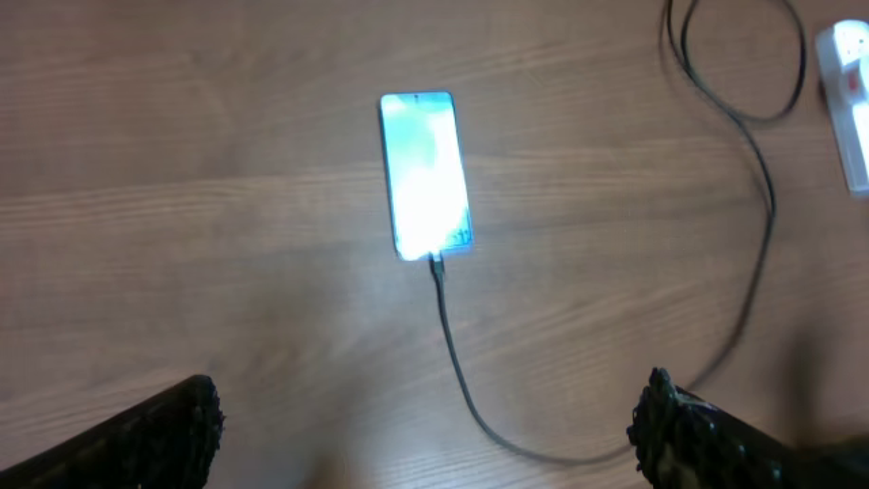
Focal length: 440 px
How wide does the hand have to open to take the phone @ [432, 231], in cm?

Close to 7.6 cm.

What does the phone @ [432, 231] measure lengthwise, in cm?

It measures roughly 16.2 cm.

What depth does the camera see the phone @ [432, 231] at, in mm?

About 430 mm.

